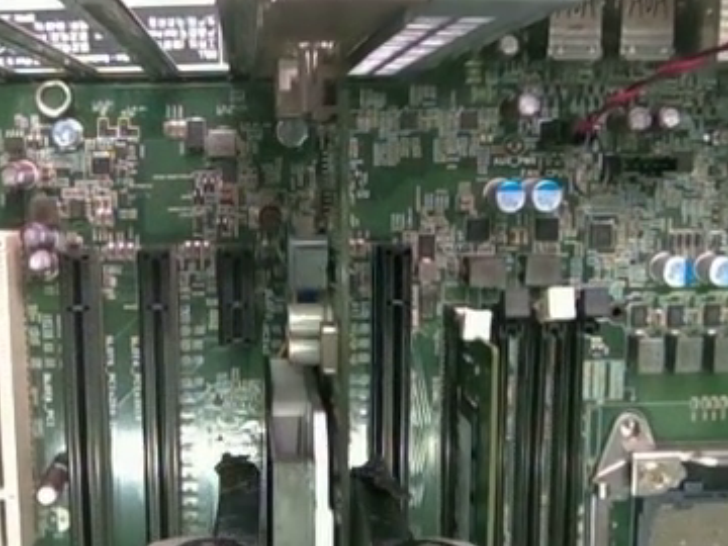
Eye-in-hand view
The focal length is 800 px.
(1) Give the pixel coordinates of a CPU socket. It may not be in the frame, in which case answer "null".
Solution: (726,528)
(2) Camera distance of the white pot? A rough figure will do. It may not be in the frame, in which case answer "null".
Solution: null
